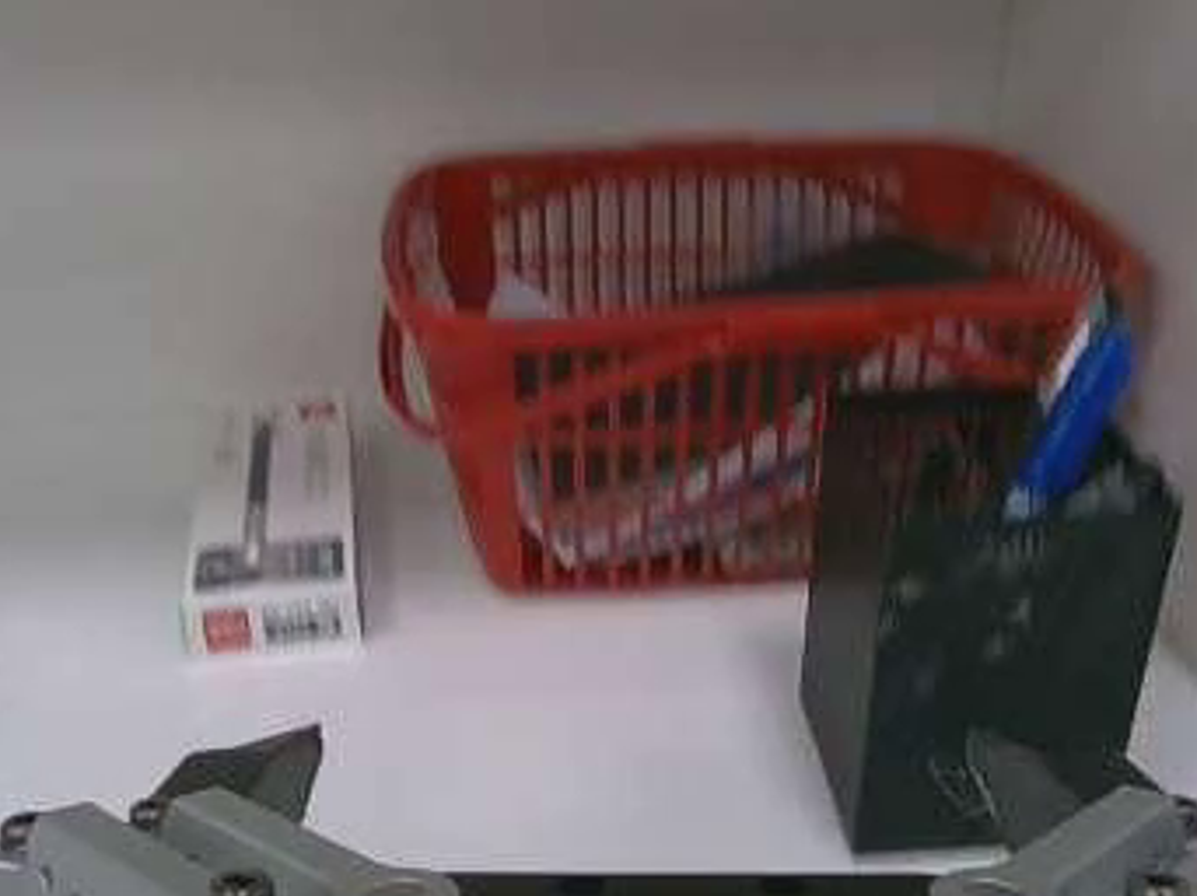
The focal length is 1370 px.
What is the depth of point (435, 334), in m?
0.419
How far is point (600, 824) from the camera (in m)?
0.386
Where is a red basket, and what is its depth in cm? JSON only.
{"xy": [740, 348], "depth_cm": 41.7}
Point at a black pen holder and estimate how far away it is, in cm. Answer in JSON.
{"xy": [981, 642], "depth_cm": 33.7}
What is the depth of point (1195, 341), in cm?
42.7
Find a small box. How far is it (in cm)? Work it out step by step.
Location: (274, 526)
Edge pixels: (191, 530), (355, 525)
Size in pixels = sqrt((355 - 191)**2 + (530 - 525)**2) = 164 px
Real size ~ 5.8 cm
Depth = focal length * real size / size in pixels = 1370 * 5.8 / 164 = 48.5 cm
